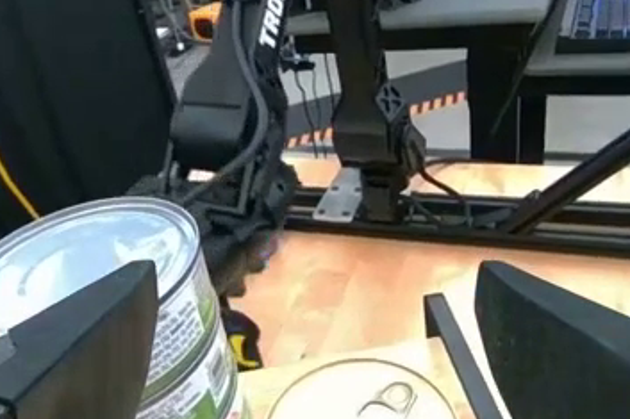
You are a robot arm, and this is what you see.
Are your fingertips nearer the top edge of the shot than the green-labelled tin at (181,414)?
yes
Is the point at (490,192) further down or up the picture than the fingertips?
up
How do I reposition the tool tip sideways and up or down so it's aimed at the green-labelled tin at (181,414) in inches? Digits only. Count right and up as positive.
-1.4, -3.0
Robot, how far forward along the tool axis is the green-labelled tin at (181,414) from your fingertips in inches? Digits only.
2.2
